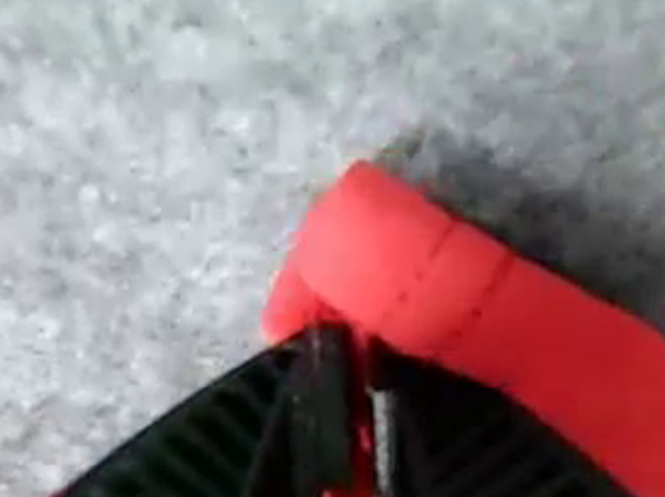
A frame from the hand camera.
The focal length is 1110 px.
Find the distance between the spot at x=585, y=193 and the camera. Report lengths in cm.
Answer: Its depth is about 11.5 centimetres.
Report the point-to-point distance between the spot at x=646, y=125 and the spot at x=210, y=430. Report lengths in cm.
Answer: It's about 5.3 centimetres.
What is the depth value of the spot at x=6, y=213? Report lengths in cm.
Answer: Around 12.8 centimetres.
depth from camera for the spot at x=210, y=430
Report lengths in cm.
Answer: Somewhere near 11.3 centimetres.
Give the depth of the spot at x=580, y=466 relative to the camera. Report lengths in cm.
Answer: Roughly 10.4 centimetres.
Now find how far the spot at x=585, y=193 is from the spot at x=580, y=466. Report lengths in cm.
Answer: approx 2.8 centimetres
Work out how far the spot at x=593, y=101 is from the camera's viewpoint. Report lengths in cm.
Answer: The depth is 10.8 centimetres.
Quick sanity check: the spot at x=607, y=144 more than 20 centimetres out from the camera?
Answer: No.
